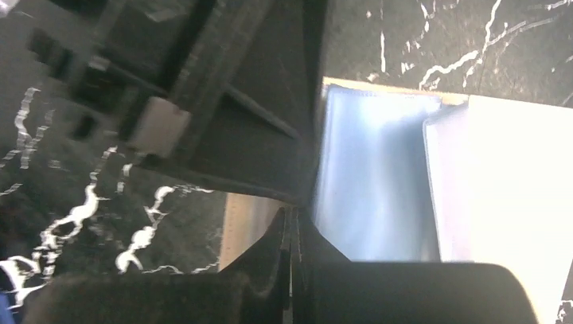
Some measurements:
In this image, the depth of point (47, 130) is roughly 18 centimetres.
Measured from the camera, the farther of point (83, 198) and the sleeves near (372, 183) is point (83, 198).
A string stretched from point (229, 298) to point (76, 262) would measure 19 centimetres.
